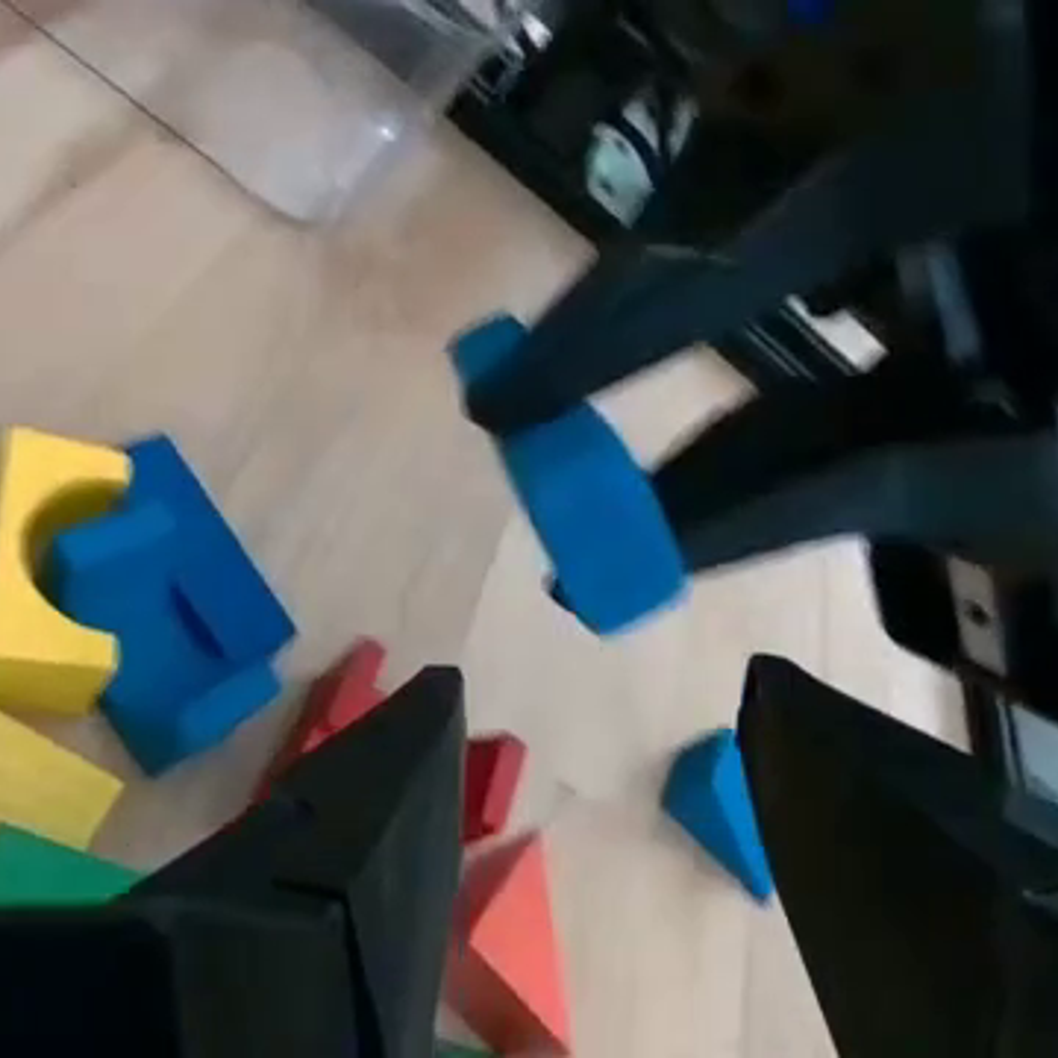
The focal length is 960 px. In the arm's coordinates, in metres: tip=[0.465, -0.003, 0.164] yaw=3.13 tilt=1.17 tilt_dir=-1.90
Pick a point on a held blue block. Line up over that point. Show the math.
Held blue block: pixel (577, 515)
Spot straight below the gripper: (120, 1000)
Error right in the picture: about -0.002 m
Error up in the picture: about 0.027 m
Picture right, in the arm's axes = (cos(yaw), sin(yaw)) = (cos(3.13), sin(3.13)) = (-1.000, 0.012)
Picture up, in the arm's axes = (-sin(yaw), cos(yaw)) = (-0.012, -1.000)
Move = error right * picture right + error up * picture up = -0.002 * (-1.000, 0.012) + 0.027 * (-0.012, -1.000) = (0.002, -0.027) m
New position = tip + move = (0.465, -0.003) + (0.002, -0.027) = (0.467, -0.030) m
Length of the move = sqrt(0.002^2 + (-0.027)^2) = 0.027 m
Lined up before moving (within 0.02 m)? 0.027 >= 0.02, so no
